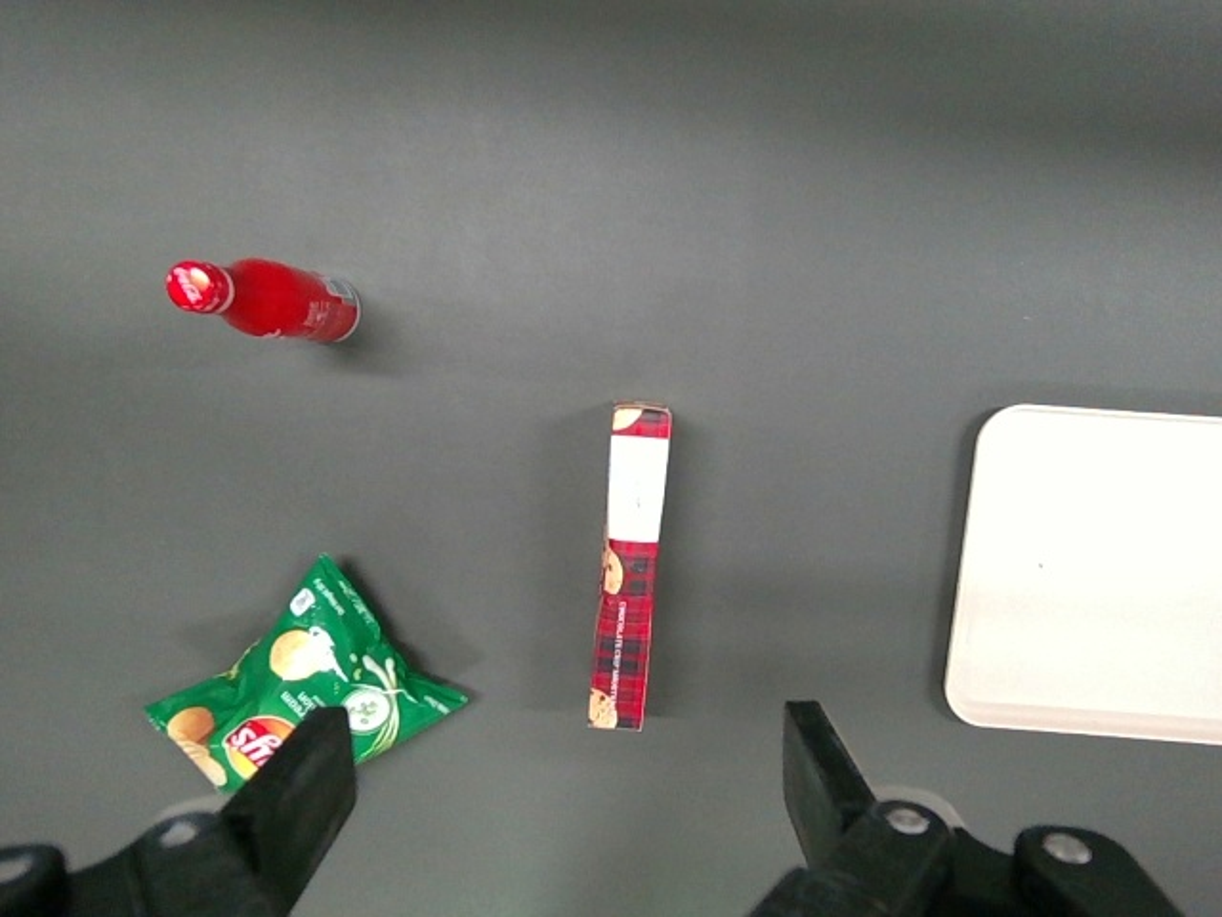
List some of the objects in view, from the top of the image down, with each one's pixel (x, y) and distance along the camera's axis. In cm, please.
red bottle: [268, 298]; 44.4 cm
red plaid cookie box: [640, 434]; 50.6 cm
white tray: [1089, 595]; 59.2 cm
green snack bag: [327, 648]; 56.2 cm

